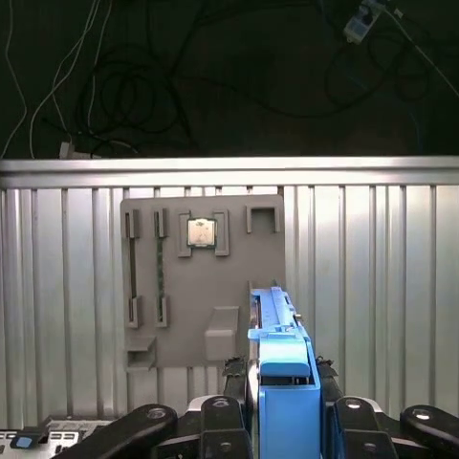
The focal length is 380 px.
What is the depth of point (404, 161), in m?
0.484
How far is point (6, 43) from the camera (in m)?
1.305
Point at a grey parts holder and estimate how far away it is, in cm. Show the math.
Pixel: (195, 252)
Endpoints: (124, 285), (284, 279)
Apparent size = √((284 - 124)² + (285 - 279)²) = 160 px
Actual size ≈ 19.9 cm
Depth = focal length × actual size / apparent size = 380 × 19.9 / 160 = 47.3 cm
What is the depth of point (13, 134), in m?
1.311
